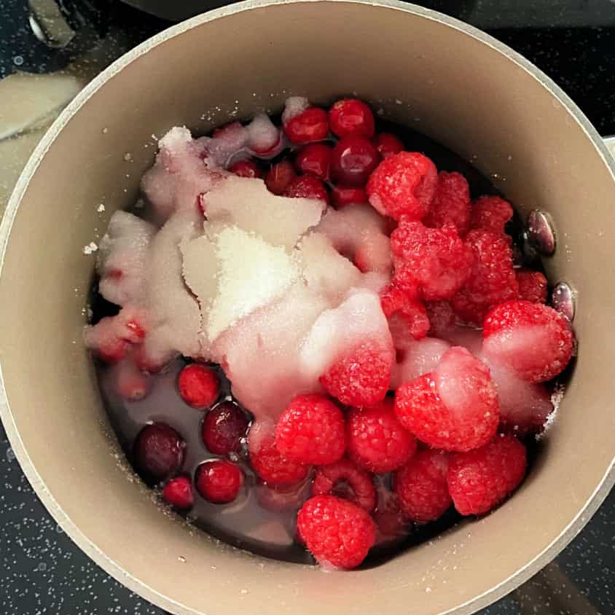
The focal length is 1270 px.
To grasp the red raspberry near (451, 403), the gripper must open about 1 inch.
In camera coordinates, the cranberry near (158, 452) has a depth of 13 inches.
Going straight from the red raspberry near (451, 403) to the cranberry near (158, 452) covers 3 inches.
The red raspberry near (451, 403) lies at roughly 12 inches from the camera.
